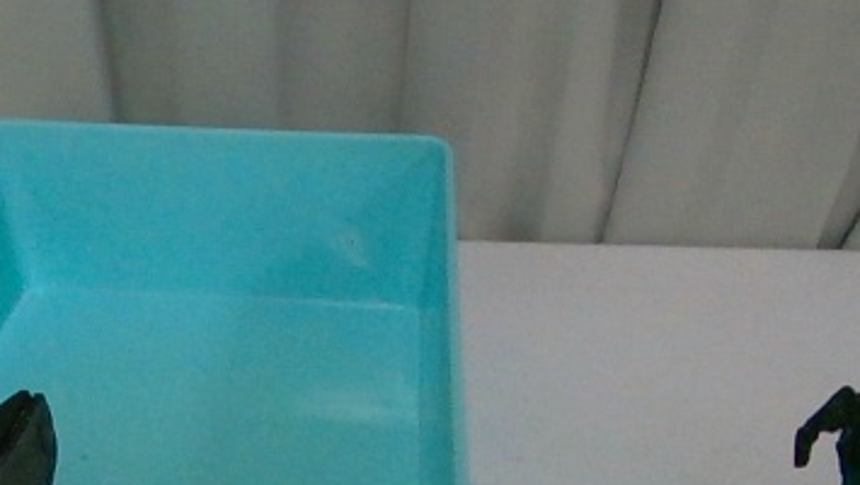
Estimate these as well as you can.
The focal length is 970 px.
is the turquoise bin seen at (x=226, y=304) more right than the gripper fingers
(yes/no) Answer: no
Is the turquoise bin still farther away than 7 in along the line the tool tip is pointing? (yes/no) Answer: yes
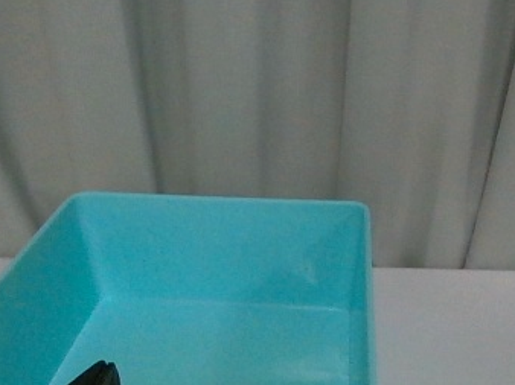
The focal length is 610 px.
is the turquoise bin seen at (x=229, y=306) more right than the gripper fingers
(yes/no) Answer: no
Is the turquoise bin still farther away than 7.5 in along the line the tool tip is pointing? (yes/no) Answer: yes
